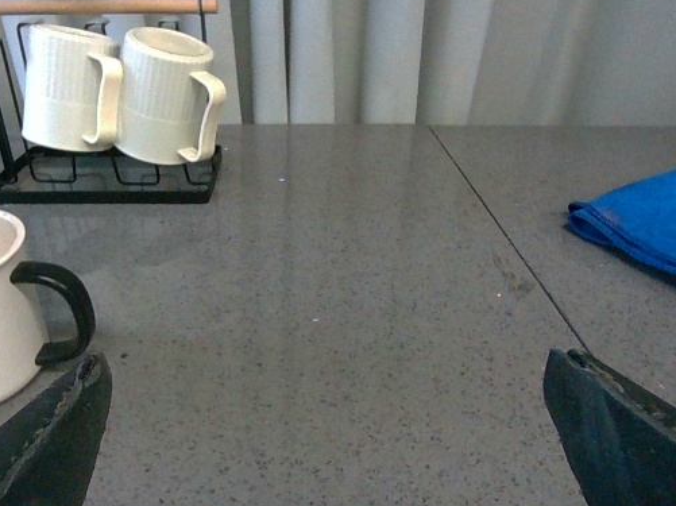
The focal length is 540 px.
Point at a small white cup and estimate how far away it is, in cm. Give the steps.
Pixel: (73, 76)
Edges: (69, 150), (76, 28)
Size in the image = √((76 − 69)² + (150 − 28)²) = 122 px
True size ≈ 10.3 cm
Depth = focal length × true size ÷ size in the image = 540 × 10.3 ÷ 122 = 45.6 cm
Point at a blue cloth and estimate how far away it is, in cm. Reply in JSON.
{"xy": [646, 217], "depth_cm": 42.7}
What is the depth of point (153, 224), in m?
0.489
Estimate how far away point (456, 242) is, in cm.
45.5
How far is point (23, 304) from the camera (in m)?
0.291
